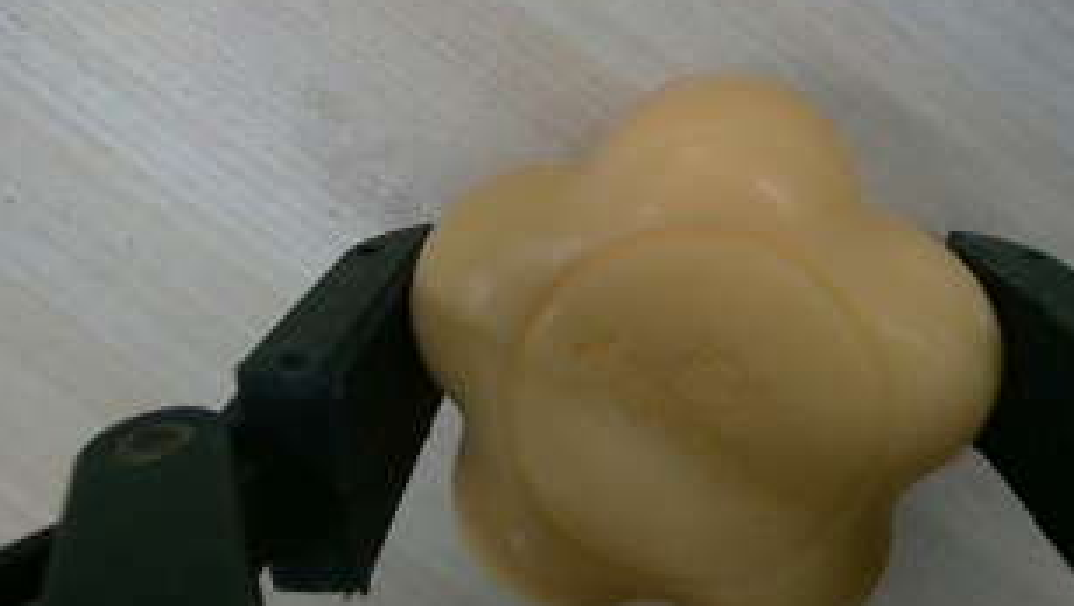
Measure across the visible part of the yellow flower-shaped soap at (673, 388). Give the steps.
True span ≈ 5.1 cm
Edge pixels: (487, 565), (866, 206)
Apparent span = sqrt((866 - 487)^2 + (565 - 206)^2) = 522 px
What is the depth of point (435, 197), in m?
0.113
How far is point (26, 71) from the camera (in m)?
0.115
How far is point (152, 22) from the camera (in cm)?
11.3
